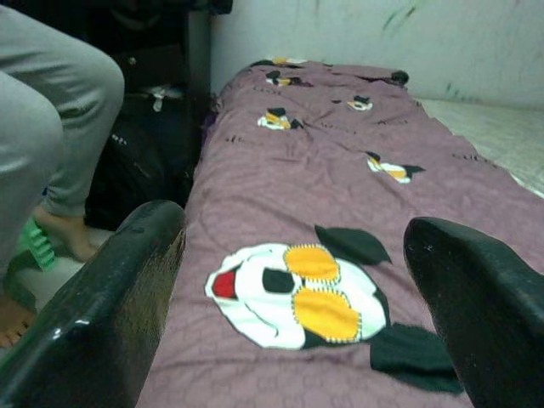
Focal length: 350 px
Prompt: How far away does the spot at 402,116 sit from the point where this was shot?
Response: 101.8 centimetres

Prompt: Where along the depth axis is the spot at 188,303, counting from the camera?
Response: 36.4 centimetres

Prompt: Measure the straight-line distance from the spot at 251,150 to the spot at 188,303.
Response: 41.7 centimetres

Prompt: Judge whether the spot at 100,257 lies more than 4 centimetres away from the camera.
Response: yes

